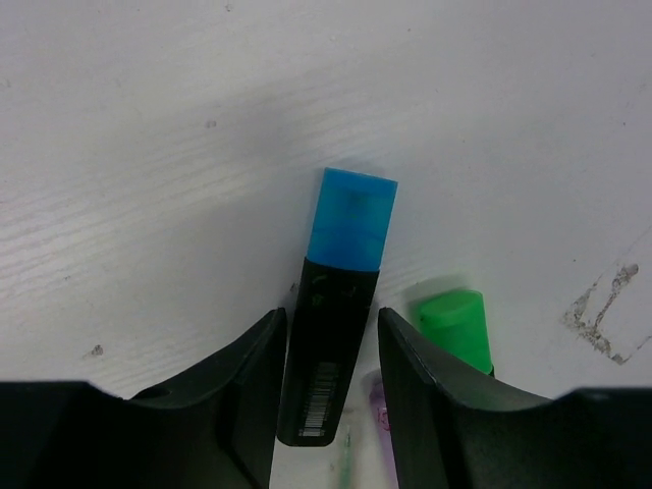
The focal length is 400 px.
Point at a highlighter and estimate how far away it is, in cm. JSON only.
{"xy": [340, 270], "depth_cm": 13.5}
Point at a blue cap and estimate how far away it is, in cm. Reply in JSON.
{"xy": [357, 201], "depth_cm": 13.2}
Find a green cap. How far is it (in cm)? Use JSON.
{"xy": [451, 318], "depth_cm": 14.9}
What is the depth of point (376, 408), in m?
0.16
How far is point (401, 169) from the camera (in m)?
0.15
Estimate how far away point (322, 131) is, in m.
0.14
